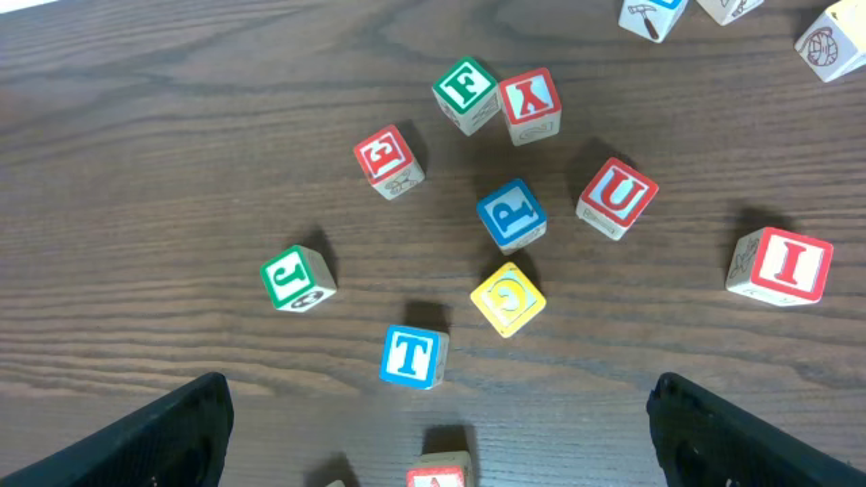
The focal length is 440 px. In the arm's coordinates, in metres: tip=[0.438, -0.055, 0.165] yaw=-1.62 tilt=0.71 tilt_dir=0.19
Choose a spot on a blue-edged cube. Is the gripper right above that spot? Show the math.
Blue-edged cube: pixel (512, 214)
Spot straight below the gripper: (491, 367)
Gap right in the picture ≈ 0.016 m
Gap up in the picture ≈ 0.083 m
Picture right, in the arm's axes = (cos(yaw), sin(yaw)) = (cos(-1.62), sin(-1.62)) = (-0.049, -0.999)
Picture up, in the arm's axes = (-sin(yaw), cos(yaw)) = (0.999, -0.049)
Move = gap right × picture right + gap up × picture up = 0.016 × (-0.049, -0.999) + 0.083 × (0.999, -0.049) = (0.082, -0.020) m
New position = tip + move = (0.438, -0.055) + (0.082, -0.020) = (0.520, -0.075) m
Length of the move = √(0.082² + (-0.020)²) = 0.084 m
Lined up (within 0.02 m)? 0.084 ≥ 0.02, so no
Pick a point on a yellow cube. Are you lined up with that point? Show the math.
Yellow cube: pixel (509, 299)
Spot straight below the gripper: (491, 367)
Gap right in the picture ≈ 0.013 m
Gap up in the picture ≈ 0.037 m
Picture right, in the arm's axes = (cos(yaw), sin(yaw)) = (cos(-1.62), sin(-1.62)) = (-0.049, -0.999)
Picture up, in the arm's axes = (-sin(yaw), cos(yaw)) = (0.999, -0.049)
Move = gap right × picture right + gap up × picture up = 0.013 × (-0.049, -0.999) + 0.037 × (0.999, -0.049) = (0.036, -0.015) m
New position = tip + move = (0.438, -0.055) + (0.036, -0.015) = (0.474, -0.070) m
Length of the move = √(0.036² + (-0.015)²) = 0.039 m
Lined up (within 0.02 m)? 0.039 ≥ 0.02, so no
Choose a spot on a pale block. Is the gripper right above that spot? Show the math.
Pale block: pixel (780, 263)
Spot straight below the gripper: (491, 367)
Gap right in the picture ≈ 0.142 m
Gap up in the picture ≈ 0.052 m
Picture right, in the arm's axes = (cos(yaw), sin(yaw)) = (cos(-1.62), sin(-1.62)) = (-0.049, -0.999)
Picture up, in the arm's axes = (-sin(yaw), cos(yaw)) = (0.999, -0.049)
Move = gap right × picture right + gap up × picture up = 0.142 × (-0.049, -0.999) + 0.052 × (0.999, -0.049) = (0.045, -0.144) m
New position = tip + move = (0.438, -0.055) + (0.045, -0.144) = (0.483, -0.199) m
Length of the move = √(0.045² + (-0.144)²) = 0.151 m
Lined up (within 0.02 m)? 0.151 ≥ 0.02, so no
